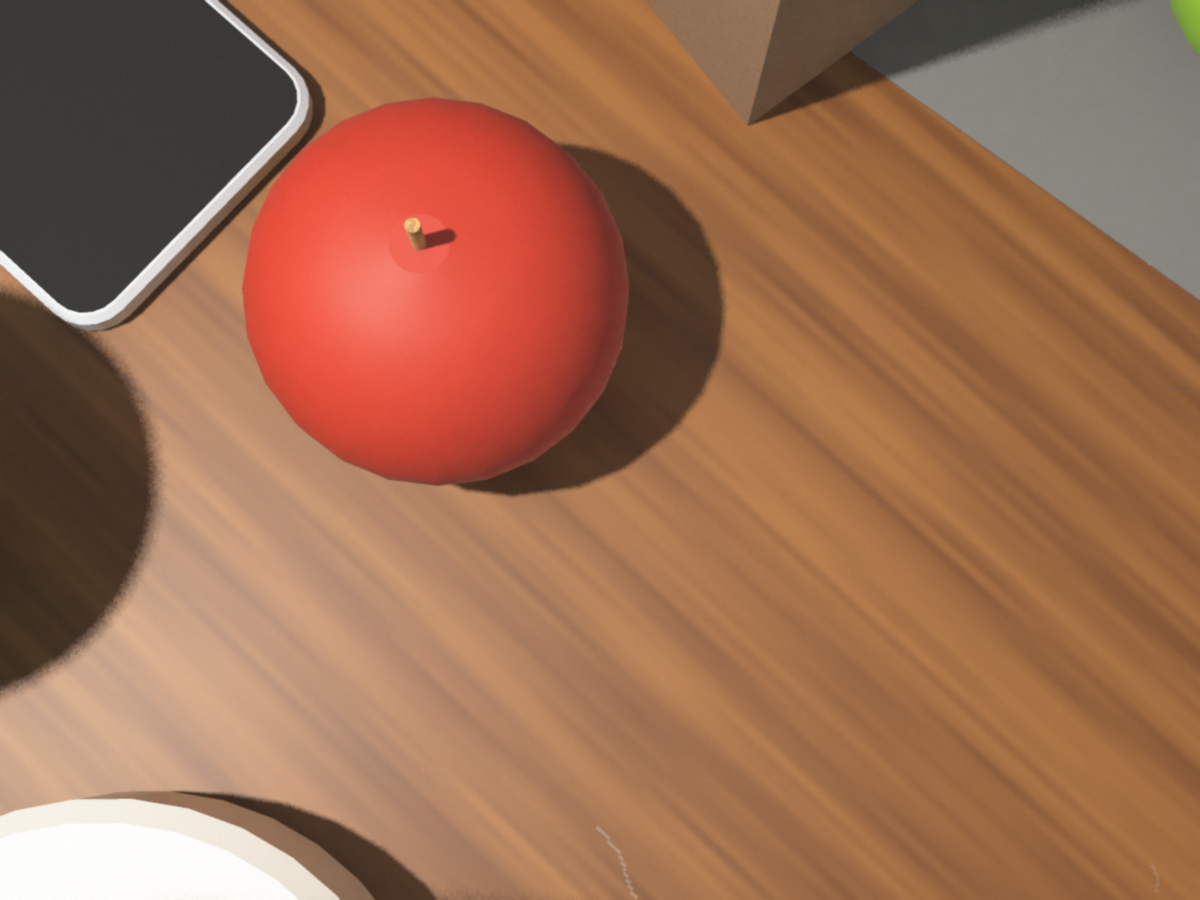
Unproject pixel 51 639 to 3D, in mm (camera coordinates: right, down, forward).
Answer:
(-110, 38, 323)

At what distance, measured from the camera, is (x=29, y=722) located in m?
0.320

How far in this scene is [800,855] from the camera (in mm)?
316

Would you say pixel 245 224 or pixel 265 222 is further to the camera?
pixel 245 224

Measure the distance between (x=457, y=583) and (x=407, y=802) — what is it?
0.044 meters

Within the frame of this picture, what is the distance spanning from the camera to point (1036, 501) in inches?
12.90

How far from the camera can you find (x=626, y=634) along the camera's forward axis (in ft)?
1.060

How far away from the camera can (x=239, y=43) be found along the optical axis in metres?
0.334

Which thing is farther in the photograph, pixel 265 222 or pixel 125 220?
pixel 125 220

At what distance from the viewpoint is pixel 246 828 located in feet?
0.946

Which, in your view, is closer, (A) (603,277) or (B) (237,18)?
(A) (603,277)

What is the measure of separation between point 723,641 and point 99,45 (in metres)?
0.178

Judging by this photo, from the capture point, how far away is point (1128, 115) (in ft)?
1.117

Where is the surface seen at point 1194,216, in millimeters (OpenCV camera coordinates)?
(124, -49, 337)

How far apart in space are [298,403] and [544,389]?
4.4cm

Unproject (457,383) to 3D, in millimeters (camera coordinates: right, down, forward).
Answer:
(-24, -11, 271)

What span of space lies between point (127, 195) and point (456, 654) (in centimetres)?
11.5

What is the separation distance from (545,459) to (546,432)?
41 mm

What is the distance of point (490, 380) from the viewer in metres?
0.272

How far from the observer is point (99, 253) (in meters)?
0.327

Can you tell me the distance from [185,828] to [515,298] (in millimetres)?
110
